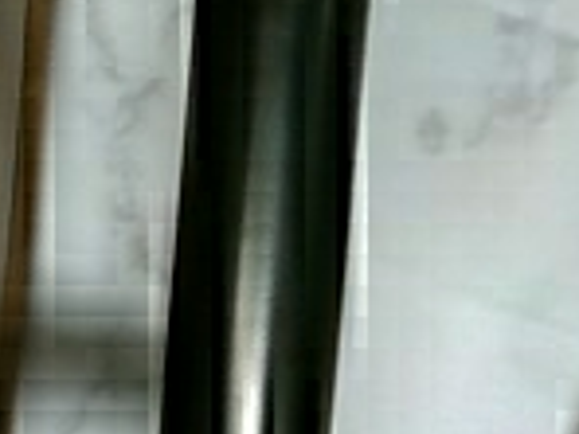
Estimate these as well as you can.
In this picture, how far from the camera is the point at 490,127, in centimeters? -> ~21.8 cm
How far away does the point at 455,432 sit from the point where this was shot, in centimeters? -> ~22.2 cm
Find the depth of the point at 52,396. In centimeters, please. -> ~22.8 cm
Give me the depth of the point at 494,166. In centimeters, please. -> ~21.9 cm
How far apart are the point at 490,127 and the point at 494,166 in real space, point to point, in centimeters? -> ~0.7 cm
